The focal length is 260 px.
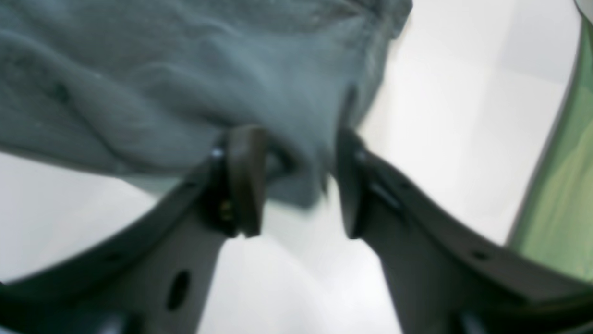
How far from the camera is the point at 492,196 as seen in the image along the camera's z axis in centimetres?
26.6

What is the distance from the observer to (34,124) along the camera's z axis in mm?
154

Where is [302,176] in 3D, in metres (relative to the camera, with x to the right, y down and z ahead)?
(0.005, 0.007, 0.188)

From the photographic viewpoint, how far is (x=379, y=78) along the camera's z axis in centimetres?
23.7

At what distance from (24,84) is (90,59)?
3.7cm

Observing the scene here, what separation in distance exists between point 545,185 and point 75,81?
0.432 meters

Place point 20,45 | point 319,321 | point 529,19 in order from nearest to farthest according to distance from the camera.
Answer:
point 20,45, point 319,321, point 529,19

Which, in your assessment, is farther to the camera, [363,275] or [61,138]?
[363,275]

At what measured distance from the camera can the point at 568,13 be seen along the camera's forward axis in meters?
0.312

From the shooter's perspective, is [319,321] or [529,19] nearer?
[319,321]

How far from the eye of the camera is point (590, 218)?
11.84 inches

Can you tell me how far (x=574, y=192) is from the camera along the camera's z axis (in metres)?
0.295

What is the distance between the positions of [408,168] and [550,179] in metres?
0.187

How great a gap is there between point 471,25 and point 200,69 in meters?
0.278

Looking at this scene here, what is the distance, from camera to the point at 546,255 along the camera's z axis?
0.278 m

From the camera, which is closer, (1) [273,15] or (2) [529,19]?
(1) [273,15]

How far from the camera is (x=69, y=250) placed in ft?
0.568

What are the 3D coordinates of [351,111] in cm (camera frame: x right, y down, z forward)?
(4.2, -4.2, 20.0)

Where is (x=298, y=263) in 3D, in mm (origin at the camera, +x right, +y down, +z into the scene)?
(2, 77, 211)

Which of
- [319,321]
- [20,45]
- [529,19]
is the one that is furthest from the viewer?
[529,19]

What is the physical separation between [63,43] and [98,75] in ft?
0.085

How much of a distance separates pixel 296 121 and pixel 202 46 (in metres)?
0.080

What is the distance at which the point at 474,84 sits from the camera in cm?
26.7
